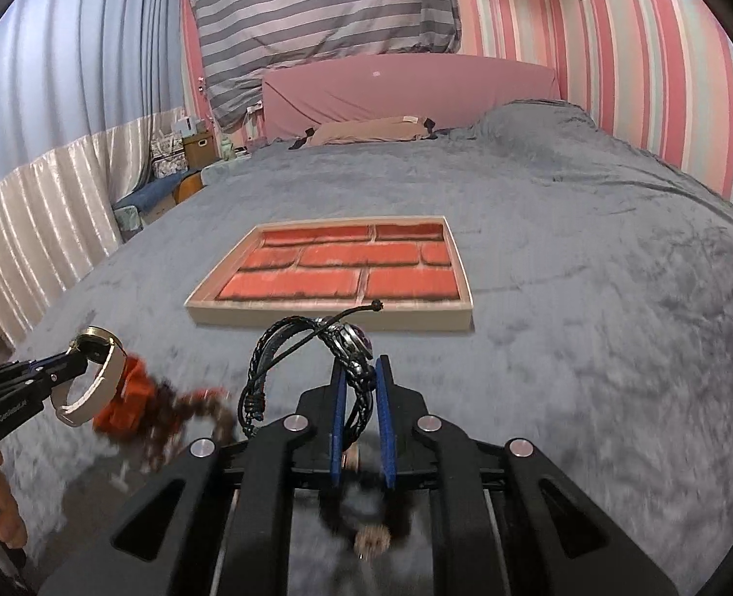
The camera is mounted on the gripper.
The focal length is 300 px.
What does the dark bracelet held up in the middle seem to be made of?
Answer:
It seems to be made of braided dark cords, possibly leather, with a metallic piece attached.
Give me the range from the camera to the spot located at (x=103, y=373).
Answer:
0.144m
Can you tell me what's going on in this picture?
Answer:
A gripper holds a dark braided bracelet above a bed with a grey cover, where a shallow tray with a red brick pattern sits near some blurry bracelet-like items, with curtains and a pink headboard behind.
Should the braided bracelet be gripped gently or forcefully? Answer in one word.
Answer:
Gently
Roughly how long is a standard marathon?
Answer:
About 42 kilometres
